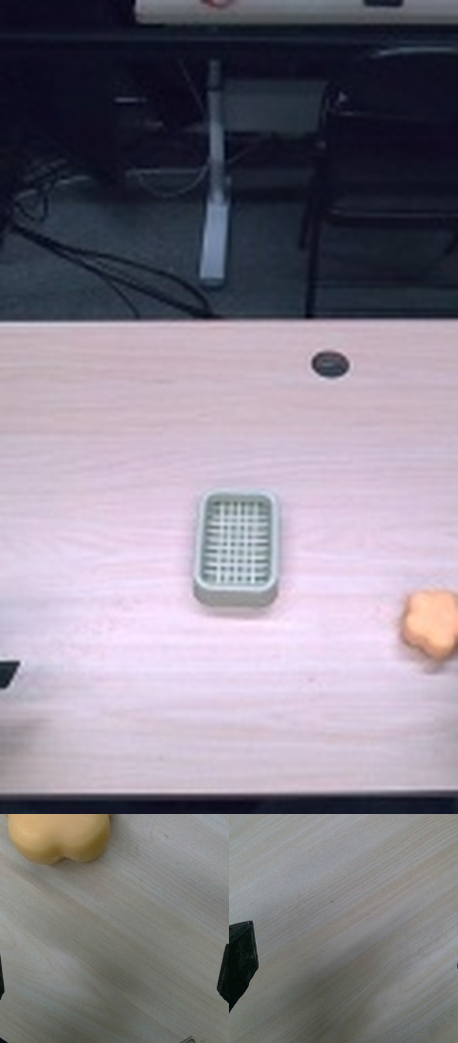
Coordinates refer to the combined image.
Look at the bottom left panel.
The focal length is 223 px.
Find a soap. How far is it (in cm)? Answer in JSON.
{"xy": [59, 834], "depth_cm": 10.6}
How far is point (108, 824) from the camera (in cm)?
10.9
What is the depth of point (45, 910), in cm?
14.3
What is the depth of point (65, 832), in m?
0.105
